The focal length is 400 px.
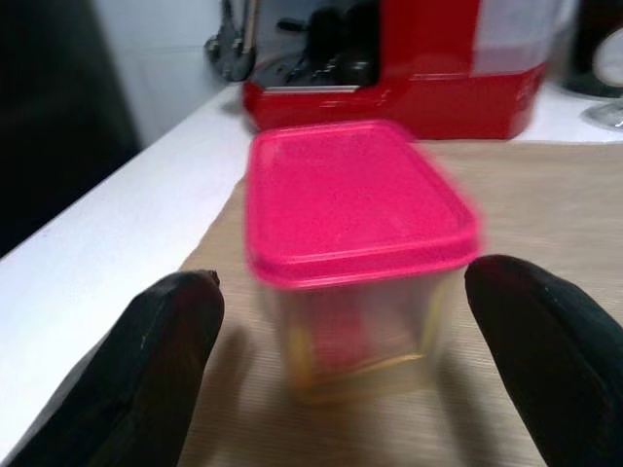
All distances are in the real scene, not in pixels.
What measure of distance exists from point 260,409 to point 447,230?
0.089 metres

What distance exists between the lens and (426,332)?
0.145 metres

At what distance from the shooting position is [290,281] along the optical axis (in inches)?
4.13

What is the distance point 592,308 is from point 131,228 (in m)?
0.252

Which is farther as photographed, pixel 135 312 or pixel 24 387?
pixel 24 387

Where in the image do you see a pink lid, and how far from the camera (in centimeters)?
[354,223], 11.6 centimeters

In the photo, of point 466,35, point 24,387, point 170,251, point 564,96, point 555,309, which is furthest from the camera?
point 564,96

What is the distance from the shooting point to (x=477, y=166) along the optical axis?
286 mm

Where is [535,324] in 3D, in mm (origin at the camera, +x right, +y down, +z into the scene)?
(41, 17, 74)

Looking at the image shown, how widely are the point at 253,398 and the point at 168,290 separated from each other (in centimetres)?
8.0

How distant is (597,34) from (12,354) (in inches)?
19.63

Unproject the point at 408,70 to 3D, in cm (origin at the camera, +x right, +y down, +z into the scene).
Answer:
(6.9, -12.6, 30.0)

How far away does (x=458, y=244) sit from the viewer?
10.5 cm

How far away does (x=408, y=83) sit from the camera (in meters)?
0.305

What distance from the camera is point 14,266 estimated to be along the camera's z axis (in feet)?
0.750

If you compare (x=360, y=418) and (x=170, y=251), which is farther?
(x=170, y=251)

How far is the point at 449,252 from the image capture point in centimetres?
10.5

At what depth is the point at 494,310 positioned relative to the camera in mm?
91
